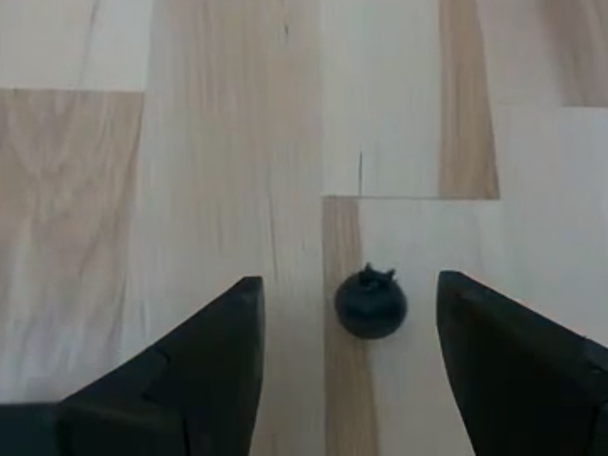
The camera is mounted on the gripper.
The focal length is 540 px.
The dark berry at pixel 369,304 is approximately 1.5 centimeters in width.
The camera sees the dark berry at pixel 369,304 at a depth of 11.4 centimeters.
